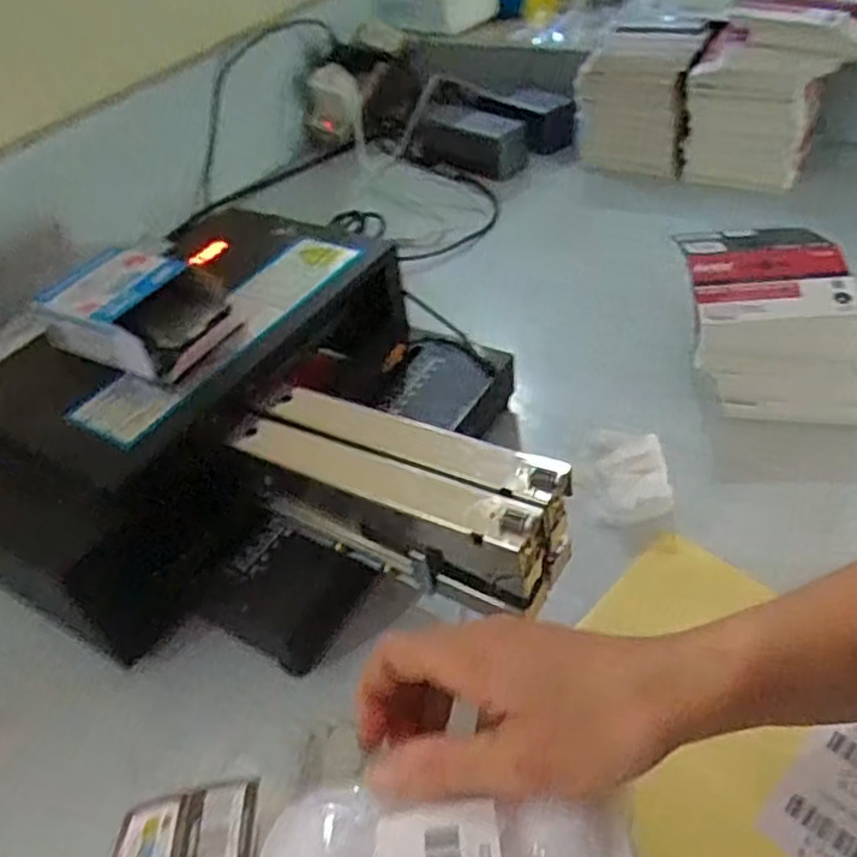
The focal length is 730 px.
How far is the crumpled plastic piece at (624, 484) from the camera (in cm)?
48.0
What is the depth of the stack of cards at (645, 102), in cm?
79.3
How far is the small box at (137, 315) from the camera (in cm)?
44.9
